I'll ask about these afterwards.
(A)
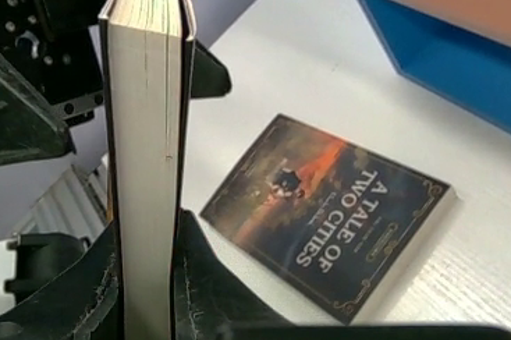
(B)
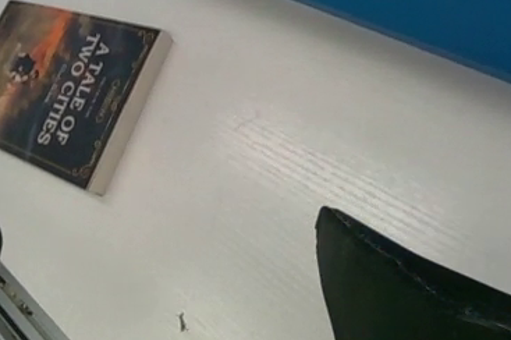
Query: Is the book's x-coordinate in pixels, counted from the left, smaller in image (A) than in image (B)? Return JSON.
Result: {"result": "no"}
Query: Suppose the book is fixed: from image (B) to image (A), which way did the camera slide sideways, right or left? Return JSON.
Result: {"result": "left"}
